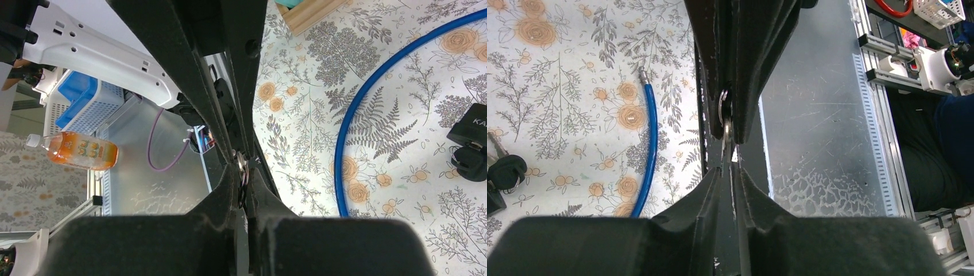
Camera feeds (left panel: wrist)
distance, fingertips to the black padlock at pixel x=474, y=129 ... 301 millimeters
